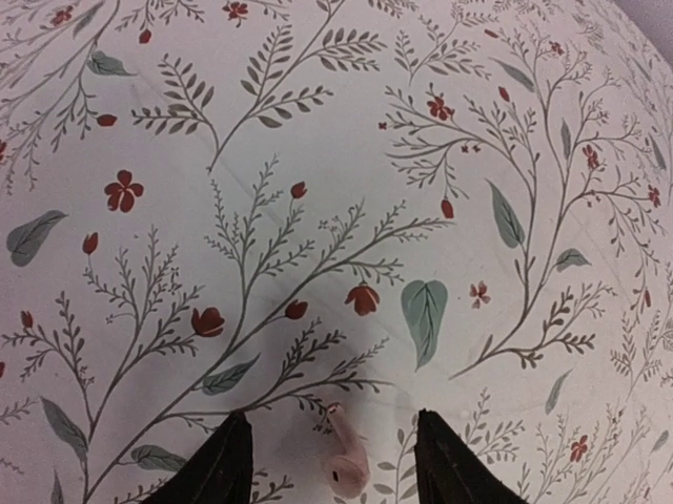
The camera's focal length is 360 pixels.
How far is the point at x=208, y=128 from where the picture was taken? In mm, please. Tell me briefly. The point at x=208, y=128 lies at roughly 132 mm from the camera.
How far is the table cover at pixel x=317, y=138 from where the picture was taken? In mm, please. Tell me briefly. The table cover at pixel x=317, y=138 lies at roughly 139 mm from the camera.
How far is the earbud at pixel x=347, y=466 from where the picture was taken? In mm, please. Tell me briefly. The earbud at pixel x=347, y=466 lies at roughly 113 mm from the camera.
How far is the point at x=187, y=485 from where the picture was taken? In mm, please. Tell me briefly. The point at x=187, y=485 lies at roughly 57 mm from the camera.
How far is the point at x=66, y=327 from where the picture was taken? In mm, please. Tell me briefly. The point at x=66, y=327 lies at roughly 105 mm from the camera.
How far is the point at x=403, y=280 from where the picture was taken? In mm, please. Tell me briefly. The point at x=403, y=280 lies at roughly 132 mm from the camera.
